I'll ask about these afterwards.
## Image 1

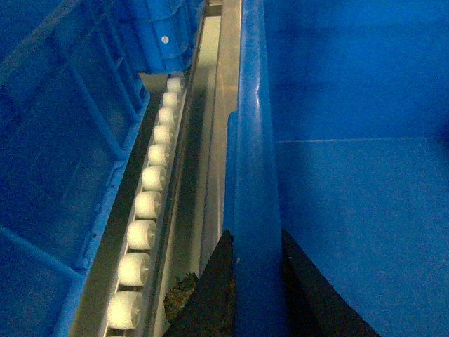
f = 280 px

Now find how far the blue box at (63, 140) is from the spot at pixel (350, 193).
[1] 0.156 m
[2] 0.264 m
[2] 0.264 m
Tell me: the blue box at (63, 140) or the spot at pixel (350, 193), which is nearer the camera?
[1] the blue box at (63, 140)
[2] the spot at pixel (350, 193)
[1] the blue box at (63, 140)
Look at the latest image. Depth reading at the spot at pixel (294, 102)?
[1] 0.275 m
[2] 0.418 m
[1] 0.275 m
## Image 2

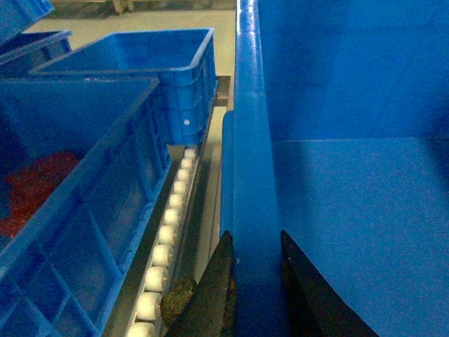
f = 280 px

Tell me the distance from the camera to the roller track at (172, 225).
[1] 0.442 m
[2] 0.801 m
[1] 0.442 m
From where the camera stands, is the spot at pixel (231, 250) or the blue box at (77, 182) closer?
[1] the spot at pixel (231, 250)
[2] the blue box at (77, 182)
[1] the spot at pixel (231, 250)
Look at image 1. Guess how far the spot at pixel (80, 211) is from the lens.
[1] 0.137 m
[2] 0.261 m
[2] 0.261 m
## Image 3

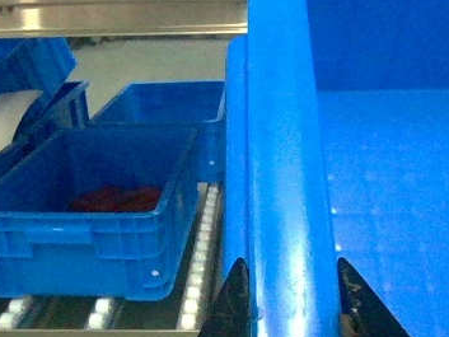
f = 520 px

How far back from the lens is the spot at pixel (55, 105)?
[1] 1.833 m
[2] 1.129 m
[2] 1.129 m
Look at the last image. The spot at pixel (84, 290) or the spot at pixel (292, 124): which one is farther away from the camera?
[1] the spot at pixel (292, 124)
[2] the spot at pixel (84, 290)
[2] the spot at pixel (84, 290)
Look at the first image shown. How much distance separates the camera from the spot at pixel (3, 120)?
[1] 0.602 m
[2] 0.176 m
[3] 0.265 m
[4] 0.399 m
[2] 0.176 m
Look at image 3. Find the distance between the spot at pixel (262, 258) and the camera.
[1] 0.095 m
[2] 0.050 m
[1] 0.095 m
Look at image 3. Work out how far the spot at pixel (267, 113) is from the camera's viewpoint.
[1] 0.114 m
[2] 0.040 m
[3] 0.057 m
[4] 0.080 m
[1] 0.114 m
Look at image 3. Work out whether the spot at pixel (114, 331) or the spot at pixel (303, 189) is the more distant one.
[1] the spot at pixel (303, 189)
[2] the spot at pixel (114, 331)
[2] the spot at pixel (114, 331)
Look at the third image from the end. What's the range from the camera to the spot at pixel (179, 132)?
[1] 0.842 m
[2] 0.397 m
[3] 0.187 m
[2] 0.397 m
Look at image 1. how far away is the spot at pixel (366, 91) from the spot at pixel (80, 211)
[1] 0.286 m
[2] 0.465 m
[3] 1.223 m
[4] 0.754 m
[1] 0.286 m
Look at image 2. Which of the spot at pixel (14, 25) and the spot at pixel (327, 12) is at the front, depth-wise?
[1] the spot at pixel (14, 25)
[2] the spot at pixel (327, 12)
[2] the spot at pixel (327, 12)
